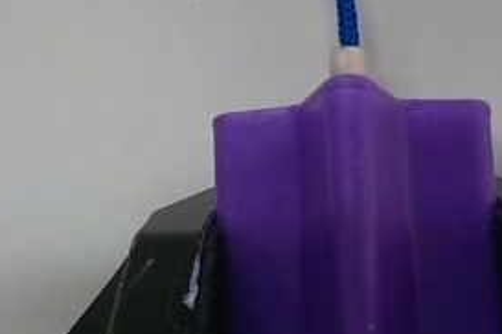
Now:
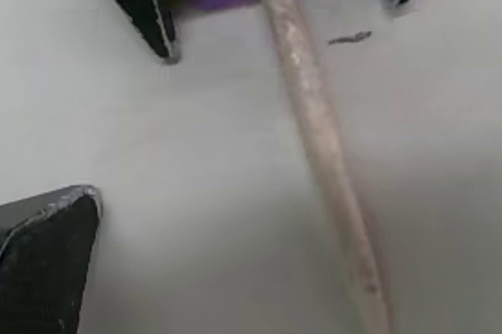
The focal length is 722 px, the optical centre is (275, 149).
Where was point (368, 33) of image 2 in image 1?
out of view
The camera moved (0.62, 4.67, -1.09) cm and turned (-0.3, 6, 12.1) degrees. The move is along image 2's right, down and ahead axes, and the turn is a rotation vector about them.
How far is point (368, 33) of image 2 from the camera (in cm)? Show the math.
Same point in image 1: out of view, so can't triangulate
Estimated depth ≈ 10.8 cm
